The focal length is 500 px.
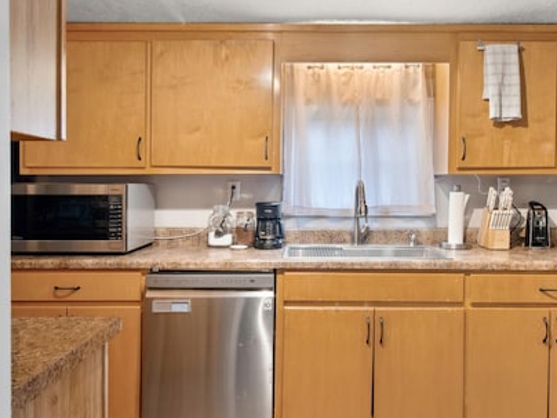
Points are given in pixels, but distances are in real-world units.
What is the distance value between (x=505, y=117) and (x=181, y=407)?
7.23 feet

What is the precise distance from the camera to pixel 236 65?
272 cm

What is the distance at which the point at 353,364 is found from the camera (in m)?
2.40

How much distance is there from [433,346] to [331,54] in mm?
1608

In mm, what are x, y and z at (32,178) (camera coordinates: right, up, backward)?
(-1485, 186, -3105)

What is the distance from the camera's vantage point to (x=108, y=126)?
2.77 m

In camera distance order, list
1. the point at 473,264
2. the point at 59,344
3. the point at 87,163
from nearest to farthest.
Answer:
the point at 59,344
the point at 473,264
the point at 87,163

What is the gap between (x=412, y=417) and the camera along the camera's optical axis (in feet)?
7.86

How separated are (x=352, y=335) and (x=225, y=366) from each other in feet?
2.00

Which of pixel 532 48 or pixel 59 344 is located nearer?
pixel 59 344

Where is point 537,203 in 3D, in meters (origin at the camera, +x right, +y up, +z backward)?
(1.50, 0.03, -2.84)

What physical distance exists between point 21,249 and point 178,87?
3.76ft

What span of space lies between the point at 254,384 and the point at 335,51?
5.80 ft

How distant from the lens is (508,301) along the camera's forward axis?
2.36m

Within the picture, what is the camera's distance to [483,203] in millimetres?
2988

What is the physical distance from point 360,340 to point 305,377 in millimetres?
316

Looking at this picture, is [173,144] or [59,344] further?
[173,144]

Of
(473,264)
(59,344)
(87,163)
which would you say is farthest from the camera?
(87,163)

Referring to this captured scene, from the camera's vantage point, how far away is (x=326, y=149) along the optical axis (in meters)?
3.00

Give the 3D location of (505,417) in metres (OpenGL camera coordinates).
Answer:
(1.09, -0.99, -2.38)

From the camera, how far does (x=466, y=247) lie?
111 inches

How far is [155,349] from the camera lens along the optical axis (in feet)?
7.86
